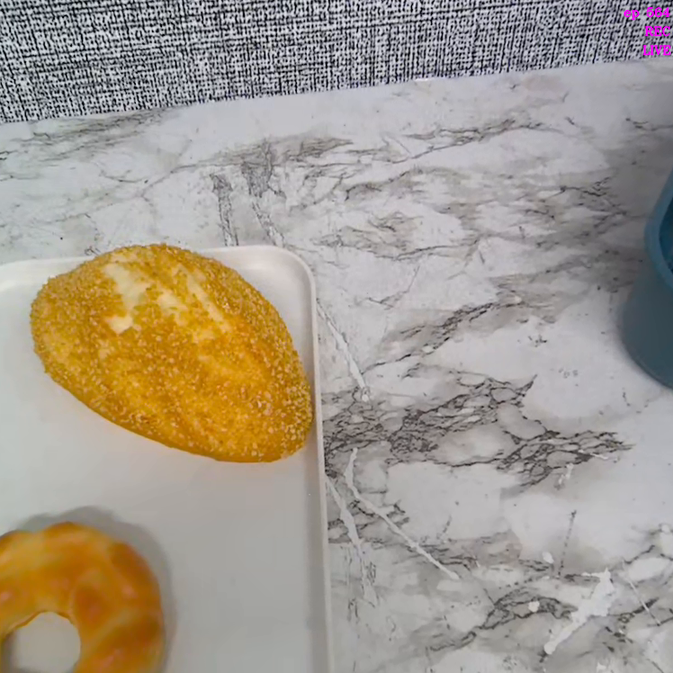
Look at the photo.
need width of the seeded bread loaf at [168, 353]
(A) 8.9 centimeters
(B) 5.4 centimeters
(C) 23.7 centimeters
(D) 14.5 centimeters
A

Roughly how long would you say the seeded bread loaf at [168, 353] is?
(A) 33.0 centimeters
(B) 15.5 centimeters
B

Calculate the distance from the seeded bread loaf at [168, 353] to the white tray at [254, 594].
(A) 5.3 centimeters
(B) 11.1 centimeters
B

